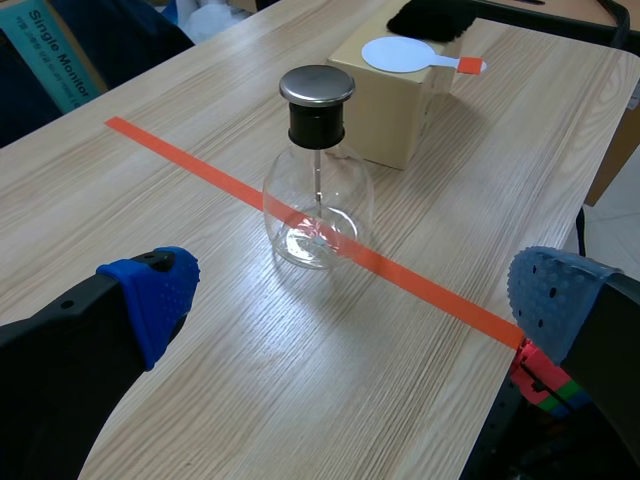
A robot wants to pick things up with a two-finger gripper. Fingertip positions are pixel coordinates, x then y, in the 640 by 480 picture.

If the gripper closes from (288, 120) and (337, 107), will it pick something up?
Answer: No

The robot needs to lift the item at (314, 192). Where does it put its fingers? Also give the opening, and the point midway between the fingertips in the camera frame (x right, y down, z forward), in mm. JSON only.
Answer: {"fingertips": [[264, 114], [360, 146]], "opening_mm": 76, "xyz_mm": [-9, -81, 268]}

